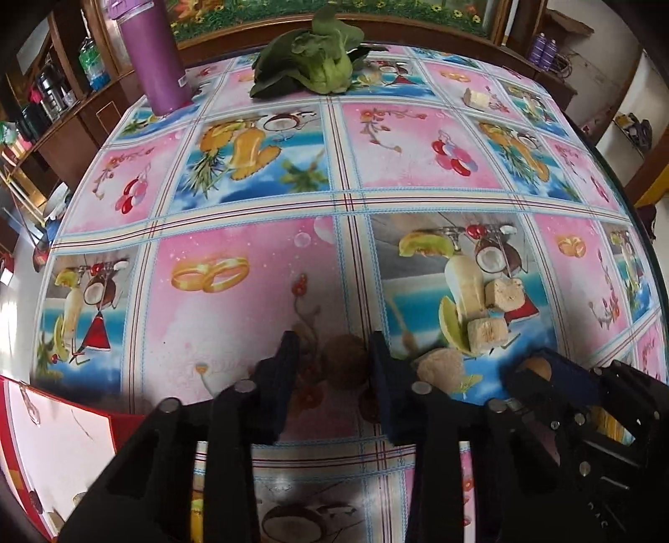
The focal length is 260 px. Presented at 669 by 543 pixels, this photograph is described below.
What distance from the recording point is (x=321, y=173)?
17.3 cm

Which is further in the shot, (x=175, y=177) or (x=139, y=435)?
(x=175, y=177)

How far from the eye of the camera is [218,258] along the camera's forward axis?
146 mm

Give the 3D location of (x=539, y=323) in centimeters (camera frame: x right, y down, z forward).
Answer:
(13.7, 3.2, 12.7)

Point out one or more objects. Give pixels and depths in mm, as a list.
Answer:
- bench [259,201]: 163 mm
- brown fruit [345,366]: 110 mm

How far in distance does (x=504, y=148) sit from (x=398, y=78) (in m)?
0.167

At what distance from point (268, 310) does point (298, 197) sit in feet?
0.255

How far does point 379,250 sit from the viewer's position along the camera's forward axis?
0.147 m

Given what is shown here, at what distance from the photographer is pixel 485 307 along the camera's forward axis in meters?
0.132

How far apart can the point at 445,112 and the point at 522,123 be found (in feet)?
0.457

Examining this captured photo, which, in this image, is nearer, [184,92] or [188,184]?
[188,184]

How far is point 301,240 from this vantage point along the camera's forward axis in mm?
150

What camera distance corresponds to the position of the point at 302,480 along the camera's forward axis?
0.096 meters

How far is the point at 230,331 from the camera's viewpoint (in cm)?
12.8

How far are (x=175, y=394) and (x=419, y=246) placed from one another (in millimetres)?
166

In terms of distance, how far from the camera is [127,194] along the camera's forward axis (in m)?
0.175

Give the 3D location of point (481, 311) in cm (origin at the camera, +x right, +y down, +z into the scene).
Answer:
(8.8, 2.1, 13.1)
